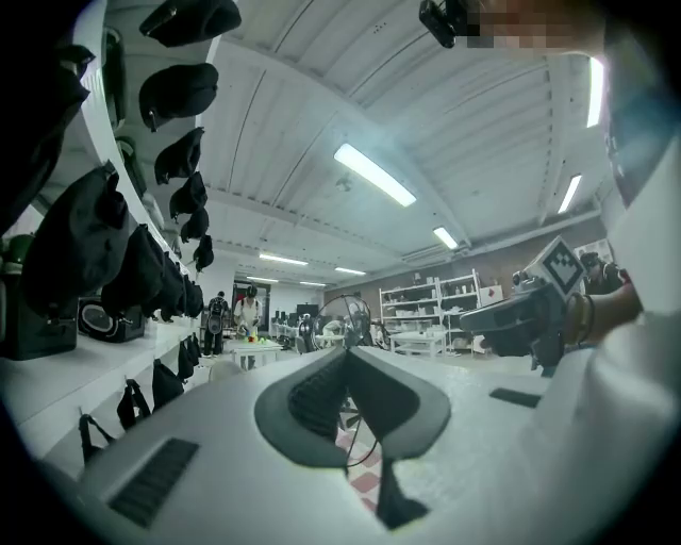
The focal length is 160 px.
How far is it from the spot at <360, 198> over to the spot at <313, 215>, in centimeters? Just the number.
90

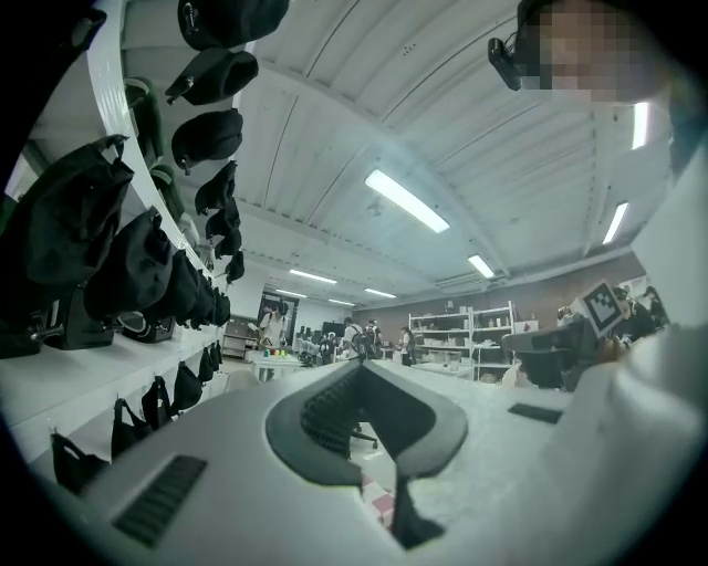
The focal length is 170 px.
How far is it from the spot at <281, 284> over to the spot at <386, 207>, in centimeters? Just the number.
403

